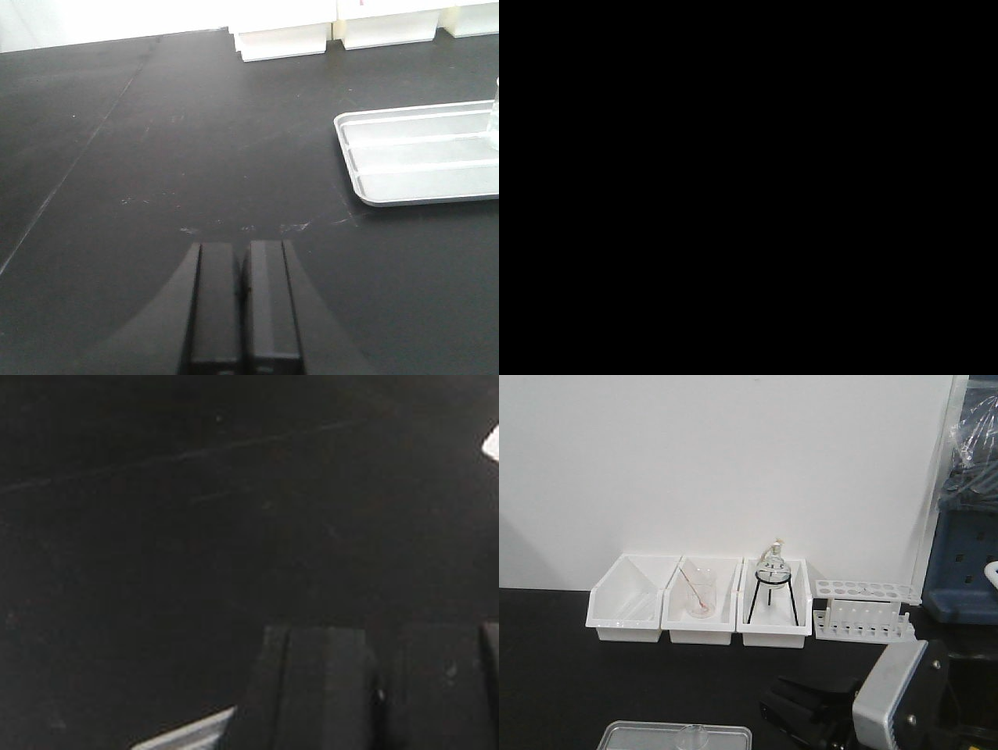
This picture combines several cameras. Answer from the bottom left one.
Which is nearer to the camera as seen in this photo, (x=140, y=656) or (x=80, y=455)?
(x=140, y=656)

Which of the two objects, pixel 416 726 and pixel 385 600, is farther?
pixel 385 600

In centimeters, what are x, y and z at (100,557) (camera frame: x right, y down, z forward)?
(-10.1, -0.5, 67.3)

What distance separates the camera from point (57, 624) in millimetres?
613

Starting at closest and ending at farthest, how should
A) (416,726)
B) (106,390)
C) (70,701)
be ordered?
(416,726), (70,701), (106,390)

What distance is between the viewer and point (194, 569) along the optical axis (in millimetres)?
659

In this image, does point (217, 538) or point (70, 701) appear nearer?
point (70, 701)

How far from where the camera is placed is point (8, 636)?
1.994ft

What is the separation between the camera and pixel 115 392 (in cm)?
89.7

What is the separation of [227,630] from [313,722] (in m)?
0.511

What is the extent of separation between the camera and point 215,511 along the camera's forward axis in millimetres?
726

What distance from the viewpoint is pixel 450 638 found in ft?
0.363

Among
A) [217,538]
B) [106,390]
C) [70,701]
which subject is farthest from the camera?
[106,390]

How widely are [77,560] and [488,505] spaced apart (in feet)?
1.052

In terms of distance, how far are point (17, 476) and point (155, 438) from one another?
122 mm

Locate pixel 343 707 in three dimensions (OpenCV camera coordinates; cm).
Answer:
(1.0, 1.5, 9.8)

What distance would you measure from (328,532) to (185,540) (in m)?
0.105

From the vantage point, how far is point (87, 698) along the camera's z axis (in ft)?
1.861

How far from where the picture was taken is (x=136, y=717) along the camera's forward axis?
0.552 m

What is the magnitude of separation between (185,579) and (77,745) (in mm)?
147

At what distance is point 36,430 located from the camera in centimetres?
82.5

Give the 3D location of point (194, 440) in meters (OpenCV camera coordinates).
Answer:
(-0.047, -0.106, 0.823)

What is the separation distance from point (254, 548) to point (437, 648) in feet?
1.885
